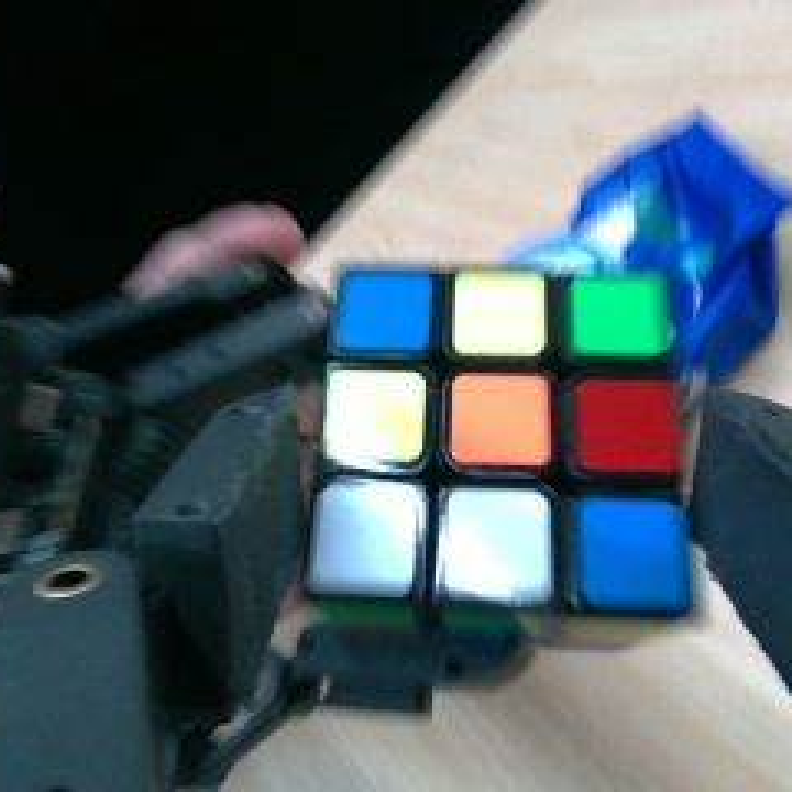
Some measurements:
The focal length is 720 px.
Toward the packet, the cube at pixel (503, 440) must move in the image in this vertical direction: up.
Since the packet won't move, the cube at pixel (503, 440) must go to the right in the image to meet it.
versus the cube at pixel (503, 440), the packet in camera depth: farther
